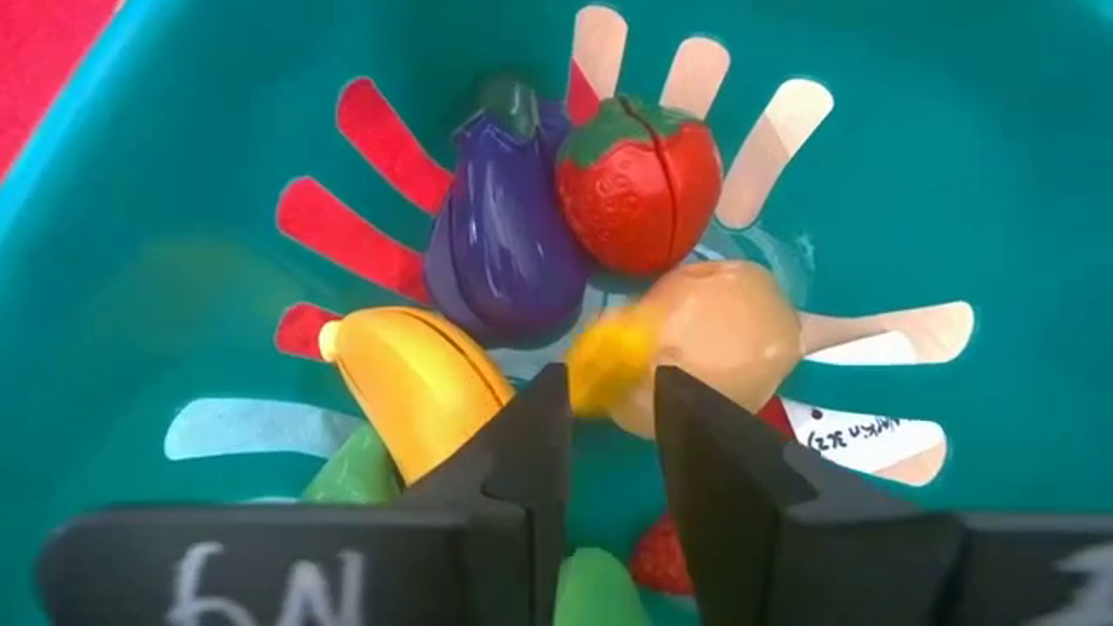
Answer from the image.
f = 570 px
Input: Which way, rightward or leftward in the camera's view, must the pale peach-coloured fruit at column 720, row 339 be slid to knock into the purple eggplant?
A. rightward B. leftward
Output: B
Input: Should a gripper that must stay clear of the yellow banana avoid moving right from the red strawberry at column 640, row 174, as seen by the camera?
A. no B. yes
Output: A
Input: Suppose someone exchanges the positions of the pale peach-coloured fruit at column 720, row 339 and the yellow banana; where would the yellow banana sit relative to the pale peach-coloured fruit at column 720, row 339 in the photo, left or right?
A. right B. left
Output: A
